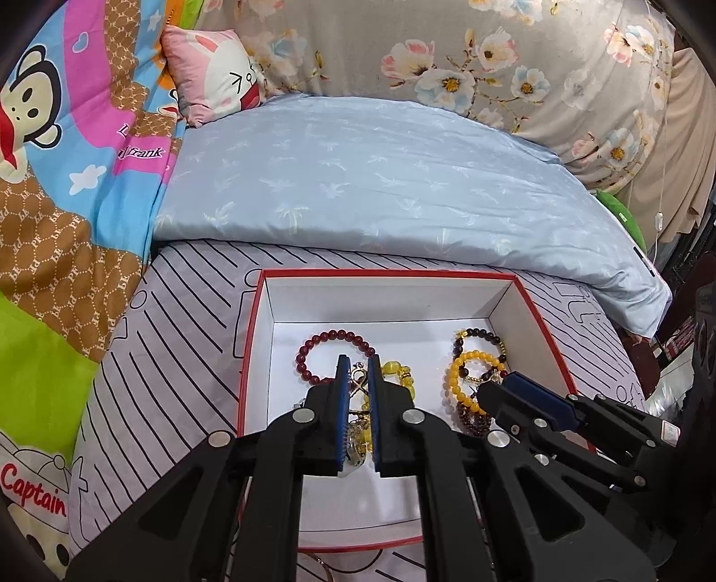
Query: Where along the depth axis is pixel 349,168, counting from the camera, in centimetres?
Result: ~40.8 centimetres.
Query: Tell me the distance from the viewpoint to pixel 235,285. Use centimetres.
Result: ~26.5 centimetres.
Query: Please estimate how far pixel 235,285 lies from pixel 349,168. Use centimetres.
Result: ~26.3 centimetres.
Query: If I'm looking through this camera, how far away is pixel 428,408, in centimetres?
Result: ~20.2 centimetres.
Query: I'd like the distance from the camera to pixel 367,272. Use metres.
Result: ~0.212 metres.
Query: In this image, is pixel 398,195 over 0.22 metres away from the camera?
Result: Yep.
